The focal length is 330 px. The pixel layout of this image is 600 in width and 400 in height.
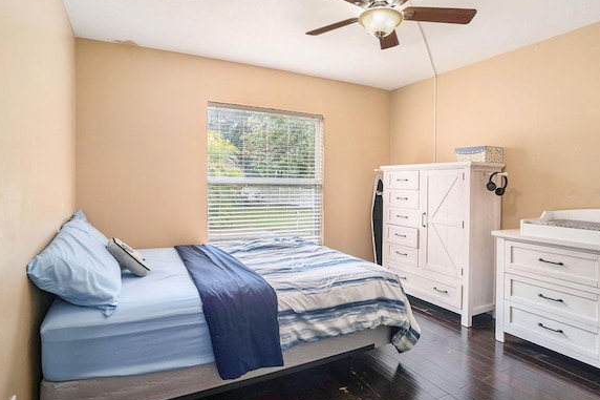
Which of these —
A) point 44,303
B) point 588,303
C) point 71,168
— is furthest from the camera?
point 71,168

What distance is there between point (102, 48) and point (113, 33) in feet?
0.87

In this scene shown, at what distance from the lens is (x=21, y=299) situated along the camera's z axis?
4.67ft

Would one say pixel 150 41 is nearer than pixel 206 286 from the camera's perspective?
No

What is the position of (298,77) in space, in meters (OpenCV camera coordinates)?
(-0.02, -1.45, 3.90)

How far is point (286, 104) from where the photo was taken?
3846 millimetres

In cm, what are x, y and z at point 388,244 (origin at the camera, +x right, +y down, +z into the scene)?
(105, 52, 397)

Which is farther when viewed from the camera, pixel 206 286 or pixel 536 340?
pixel 536 340

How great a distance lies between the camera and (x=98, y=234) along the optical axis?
8.03ft

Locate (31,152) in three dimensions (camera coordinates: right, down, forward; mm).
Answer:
(-1304, -230, 1605)

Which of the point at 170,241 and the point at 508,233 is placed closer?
the point at 508,233

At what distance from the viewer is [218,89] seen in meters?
3.48

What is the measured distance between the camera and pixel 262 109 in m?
3.72

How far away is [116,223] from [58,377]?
1796mm

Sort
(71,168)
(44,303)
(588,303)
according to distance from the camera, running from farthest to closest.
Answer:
(71,168) → (588,303) → (44,303)

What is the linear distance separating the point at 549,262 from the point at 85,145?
3923mm

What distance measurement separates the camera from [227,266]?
2437mm

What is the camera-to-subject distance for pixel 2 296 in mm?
1208

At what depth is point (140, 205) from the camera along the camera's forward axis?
126 inches

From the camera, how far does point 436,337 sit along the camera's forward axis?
9.38 ft

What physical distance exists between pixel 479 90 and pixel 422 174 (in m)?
1.06

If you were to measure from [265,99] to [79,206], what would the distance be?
6.97 feet

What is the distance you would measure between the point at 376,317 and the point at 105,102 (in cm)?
296
